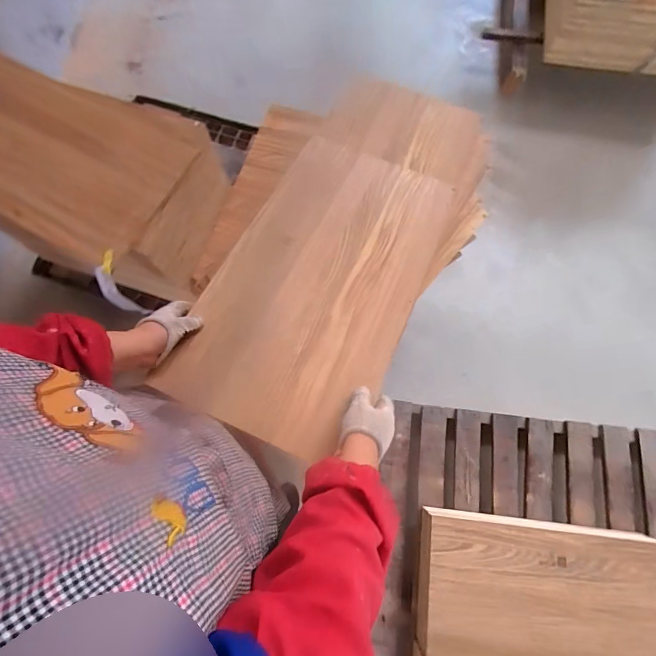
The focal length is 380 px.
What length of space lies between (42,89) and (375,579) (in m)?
1.173

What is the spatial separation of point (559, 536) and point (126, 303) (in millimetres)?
1224

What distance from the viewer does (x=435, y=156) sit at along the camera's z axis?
0.814 meters

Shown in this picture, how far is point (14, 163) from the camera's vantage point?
0.809 m

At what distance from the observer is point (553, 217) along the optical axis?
1.423 metres

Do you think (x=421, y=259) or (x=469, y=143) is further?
(x=469, y=143)

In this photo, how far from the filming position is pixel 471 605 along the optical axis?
0.958 metres

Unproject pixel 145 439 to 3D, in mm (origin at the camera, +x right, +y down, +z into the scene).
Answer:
(-136, 83, 276)

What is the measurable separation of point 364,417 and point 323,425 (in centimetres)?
9.1

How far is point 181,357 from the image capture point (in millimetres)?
595

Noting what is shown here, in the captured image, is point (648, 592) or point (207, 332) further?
point (648, 592)

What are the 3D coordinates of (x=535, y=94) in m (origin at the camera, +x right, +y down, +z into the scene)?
(0.859, -0.968, 1.569)

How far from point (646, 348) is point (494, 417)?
0.604m

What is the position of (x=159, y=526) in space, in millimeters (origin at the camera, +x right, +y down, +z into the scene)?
(-102, 120, 224)

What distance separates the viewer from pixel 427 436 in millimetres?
1159

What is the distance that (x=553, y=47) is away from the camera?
136.3 cm

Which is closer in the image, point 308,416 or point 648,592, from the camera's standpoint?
point 308,416

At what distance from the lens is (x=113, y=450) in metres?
0.246

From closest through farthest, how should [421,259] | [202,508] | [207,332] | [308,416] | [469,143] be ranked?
[202,508] → [308,416] → [207,332] → [421,259] → [469,143]

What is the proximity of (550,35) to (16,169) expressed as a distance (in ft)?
5.667

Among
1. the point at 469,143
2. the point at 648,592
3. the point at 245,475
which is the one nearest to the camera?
the point at 245,475

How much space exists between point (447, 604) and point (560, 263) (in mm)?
1138

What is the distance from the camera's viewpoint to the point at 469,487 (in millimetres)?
1131
